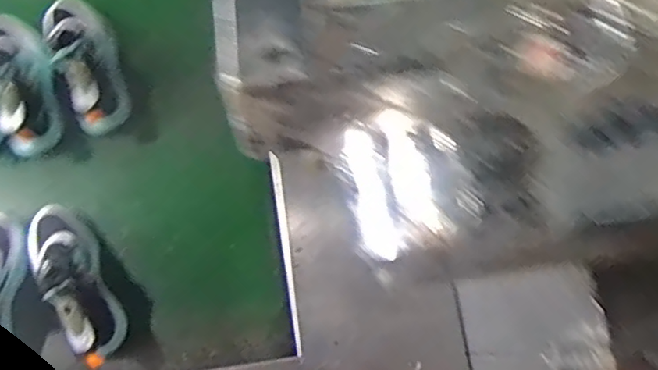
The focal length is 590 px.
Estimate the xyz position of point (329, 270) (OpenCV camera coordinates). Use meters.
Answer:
(0.001, 0.127, 0.877)

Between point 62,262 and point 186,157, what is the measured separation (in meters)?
0.230

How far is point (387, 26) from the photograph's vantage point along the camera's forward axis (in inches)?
10.61

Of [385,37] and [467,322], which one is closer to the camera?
[385,37]

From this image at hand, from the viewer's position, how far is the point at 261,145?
328 mm

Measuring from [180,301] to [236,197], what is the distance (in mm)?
178

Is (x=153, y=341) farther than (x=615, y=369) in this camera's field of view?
Yes

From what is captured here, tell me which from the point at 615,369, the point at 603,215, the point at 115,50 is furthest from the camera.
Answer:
the point at 115,50

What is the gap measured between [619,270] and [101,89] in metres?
0.736

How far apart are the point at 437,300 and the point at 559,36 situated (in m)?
0.641

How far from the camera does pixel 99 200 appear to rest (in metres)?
0.924

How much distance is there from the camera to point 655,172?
255 mm

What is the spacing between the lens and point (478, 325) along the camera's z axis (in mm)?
834

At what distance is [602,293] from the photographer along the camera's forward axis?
1.506ft

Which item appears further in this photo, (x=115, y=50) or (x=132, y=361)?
(x=115, y=50)

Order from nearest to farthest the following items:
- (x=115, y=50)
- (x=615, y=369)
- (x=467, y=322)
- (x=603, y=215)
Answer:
(x=603, y=215), (x=615, y=369), (x=467, y=322), (x=115, y=50)

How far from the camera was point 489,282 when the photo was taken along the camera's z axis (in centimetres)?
83.2

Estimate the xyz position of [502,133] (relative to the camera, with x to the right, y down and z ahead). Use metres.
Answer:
(0.076, -0.022, 0.259)

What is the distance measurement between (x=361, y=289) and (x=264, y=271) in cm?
15.1

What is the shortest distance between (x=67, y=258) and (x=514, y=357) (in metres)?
0.629

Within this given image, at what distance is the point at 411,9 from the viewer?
0.272 m

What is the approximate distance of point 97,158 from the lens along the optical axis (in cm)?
95.3

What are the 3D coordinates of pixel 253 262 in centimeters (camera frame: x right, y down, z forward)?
(-11.5, 11.8, 89.7)
